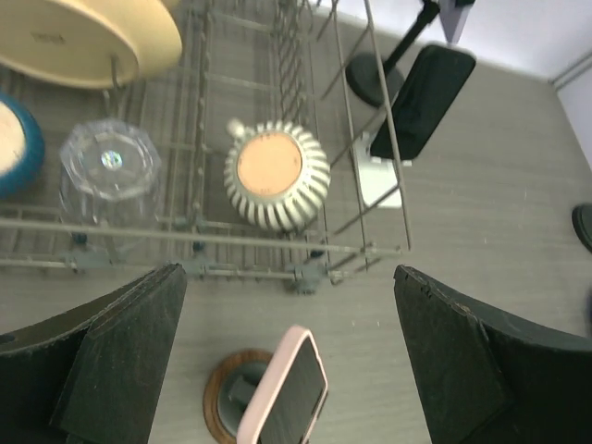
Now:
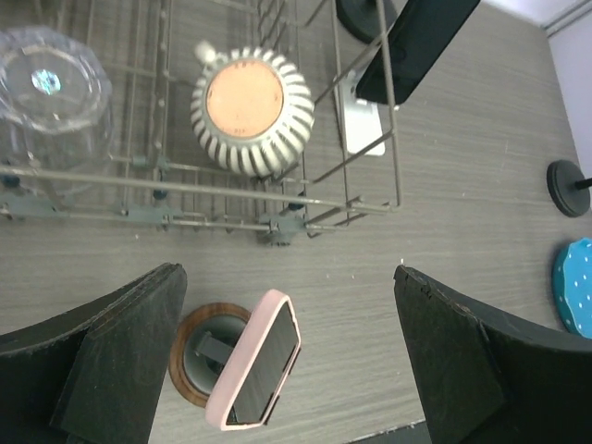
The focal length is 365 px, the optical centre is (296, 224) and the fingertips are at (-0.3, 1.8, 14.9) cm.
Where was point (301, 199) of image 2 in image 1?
[321, 246]
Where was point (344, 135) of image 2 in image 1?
[360, 190]
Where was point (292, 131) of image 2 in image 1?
[311, 189]
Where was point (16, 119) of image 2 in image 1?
[88, 190]
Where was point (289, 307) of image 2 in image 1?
[311, 343]
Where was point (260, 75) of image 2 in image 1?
[281, 143]
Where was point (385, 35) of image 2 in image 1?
[388, 102]
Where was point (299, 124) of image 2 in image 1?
[316, 182]
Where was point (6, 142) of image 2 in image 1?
[78, 208]
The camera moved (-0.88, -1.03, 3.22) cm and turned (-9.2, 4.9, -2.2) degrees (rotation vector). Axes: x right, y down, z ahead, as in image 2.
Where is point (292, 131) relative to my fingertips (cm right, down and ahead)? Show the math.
Same point in image 1: (311, 189)
Lens distortion: small
Without the rotation = (311, 189) rotated by (9.2, -4.9, 2.2) degrees = (282, 128)
Shift in x = 282 - 292 = -10 px
Pixels from centre = 282 - 296 = -14 px
Depth = (focal length · move right - pixels from centre · move ahead) / shift = (365 · (-0.88) - (-14) · 3.22) / (-10) = (-321.2 - (-45.08)) / (-10) = -276.12 / (-10) = 27.6 cm
Right of the camera = (x - centre x) · depth / focal length = (292 - 296) · 27.6 / 365 = -0.3 cm
Down from the camera = (y - centre y) · depth / focal length = (131 - 224) · 27.6 / 365 = -7.0 cm
From the fingertips = (right, down, depth) - fingertips = (-0.3, -7.0, 27.6) - (-0.3, 1.8, 14.9) = (0.0, -8.8, 12.7) cm
Would the fingertips close on that exact spot? no
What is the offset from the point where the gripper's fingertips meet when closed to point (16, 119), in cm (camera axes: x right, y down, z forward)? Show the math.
Same point in image 1: (88, 190)
Lens distortion: small
Without the rotation = (88, 190) rotated by (9.2, -4.9, 2.2) degrees = (40, 116)
Shift in x = 40 - 16 = 24 px
Pixels from centre = 40 - 296 = -256 px
Depth = (focal length · move right - pixels from centre · move ahead) / shift = (365 · (-0.88) - (-256) · 3.22) / 24 = (-321.2 - (-824.32)) / 24 = 503.12 / 24 = 21.0 cm
Right of the camera ≈ -16.4 cm
Down from the camera ≈ -6.1 cm
From the fingertips = (right, down, depth) - fingertips = (-16.4, -6.1, 21.0) - (-0.3, 1.8, 14.9) = (-16.1, -7.9, 6.1) cm
Would the fingertips close on that exact spot? no
